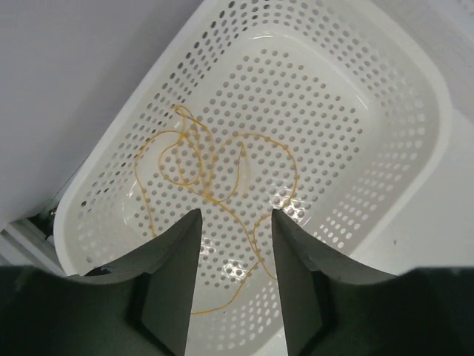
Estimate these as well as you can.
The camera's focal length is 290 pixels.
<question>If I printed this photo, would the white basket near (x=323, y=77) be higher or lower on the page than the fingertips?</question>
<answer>In the photo, the white basket near (x=323, y=77) appears higher than the fingertips.</answer>
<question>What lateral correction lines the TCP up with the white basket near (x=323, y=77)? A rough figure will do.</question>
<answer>I'd say 10 cm to the right.</answer>
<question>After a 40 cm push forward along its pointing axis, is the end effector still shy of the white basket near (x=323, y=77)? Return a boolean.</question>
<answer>False</answer>
